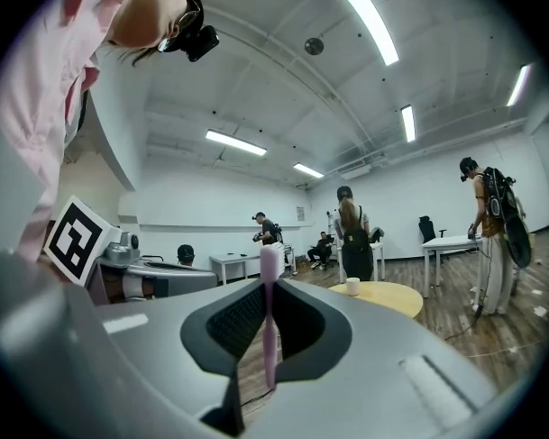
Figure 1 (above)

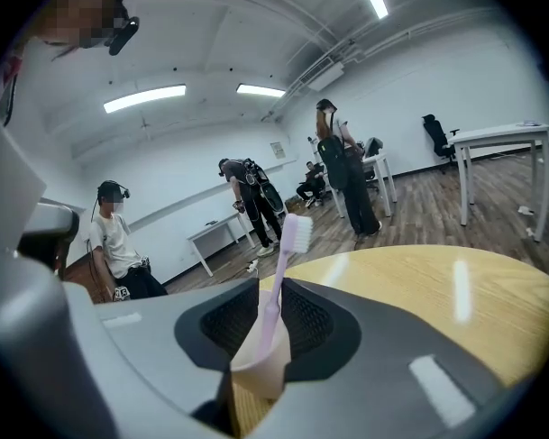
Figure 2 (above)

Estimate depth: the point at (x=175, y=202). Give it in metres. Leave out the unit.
2.46

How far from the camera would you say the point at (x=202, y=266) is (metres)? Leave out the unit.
2.54

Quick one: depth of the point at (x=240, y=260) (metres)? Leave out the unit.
2.12

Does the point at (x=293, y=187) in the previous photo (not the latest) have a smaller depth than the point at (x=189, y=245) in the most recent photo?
no

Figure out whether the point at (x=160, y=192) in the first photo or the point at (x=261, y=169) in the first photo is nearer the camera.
point at (x=160, y=192) in the first photo

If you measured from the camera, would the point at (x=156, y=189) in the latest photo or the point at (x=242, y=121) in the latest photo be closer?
point at (x=156, y=189) in the latest photo

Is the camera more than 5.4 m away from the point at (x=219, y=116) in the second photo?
no

